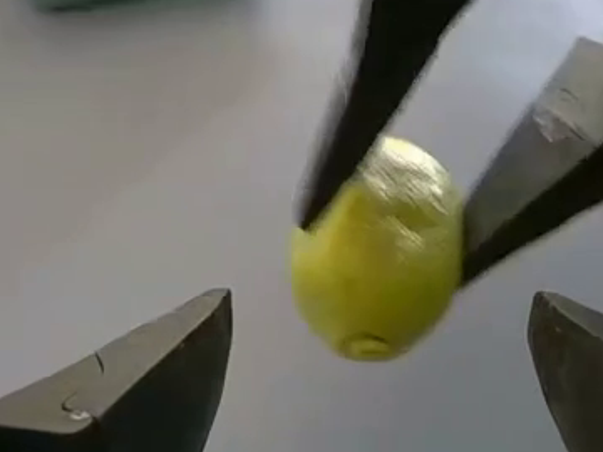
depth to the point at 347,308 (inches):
4.6
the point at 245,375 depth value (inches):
9.9
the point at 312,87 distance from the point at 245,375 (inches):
7.7
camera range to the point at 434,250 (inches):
4.8
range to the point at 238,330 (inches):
10.4
